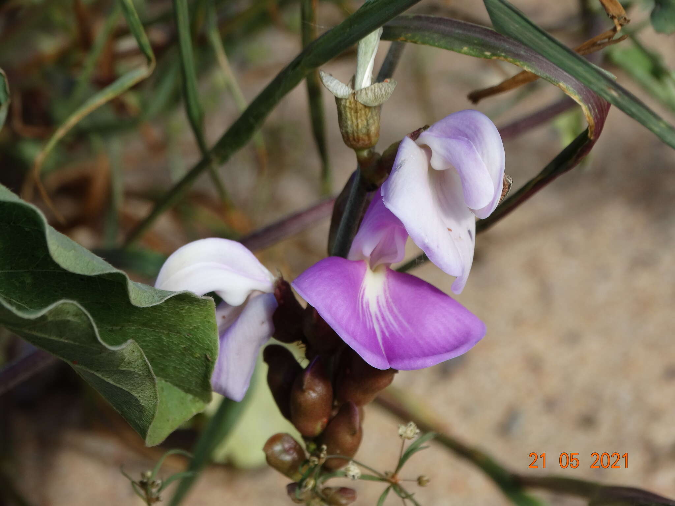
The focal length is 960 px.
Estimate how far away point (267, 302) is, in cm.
14.5
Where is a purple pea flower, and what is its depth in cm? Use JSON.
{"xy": [387, 301], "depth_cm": 13.7}
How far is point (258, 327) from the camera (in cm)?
14.4
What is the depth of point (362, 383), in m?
0.14
